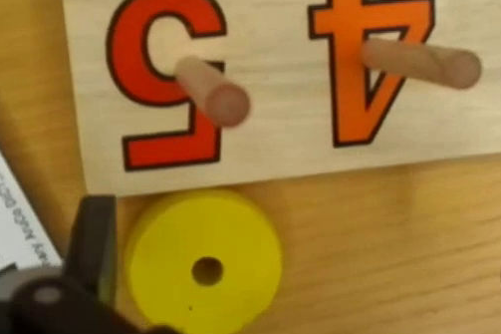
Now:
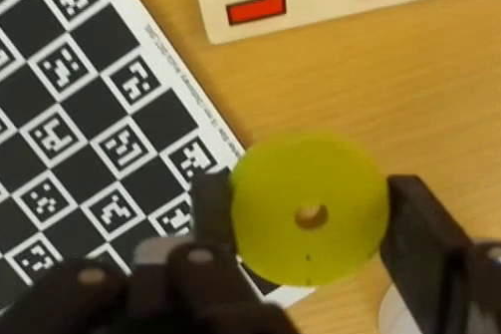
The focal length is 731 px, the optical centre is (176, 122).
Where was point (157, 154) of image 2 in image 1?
out of view
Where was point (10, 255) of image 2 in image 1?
out of view
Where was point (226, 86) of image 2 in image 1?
hidden
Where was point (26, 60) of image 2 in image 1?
out of view
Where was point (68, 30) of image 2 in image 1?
out of view
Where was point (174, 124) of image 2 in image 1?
hidden
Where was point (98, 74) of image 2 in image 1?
out of view
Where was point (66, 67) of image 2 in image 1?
out of view
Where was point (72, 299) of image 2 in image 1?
on the gripper
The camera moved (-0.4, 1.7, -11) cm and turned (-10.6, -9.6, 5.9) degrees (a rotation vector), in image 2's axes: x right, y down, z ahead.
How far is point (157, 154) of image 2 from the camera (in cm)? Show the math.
In image 1: out of view, so can't triangulate
Depth ≈ 29.4 cm
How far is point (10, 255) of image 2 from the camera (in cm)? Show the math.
In image 1: out of view, so can't triangulate
Depth ≈ 30.8 cm
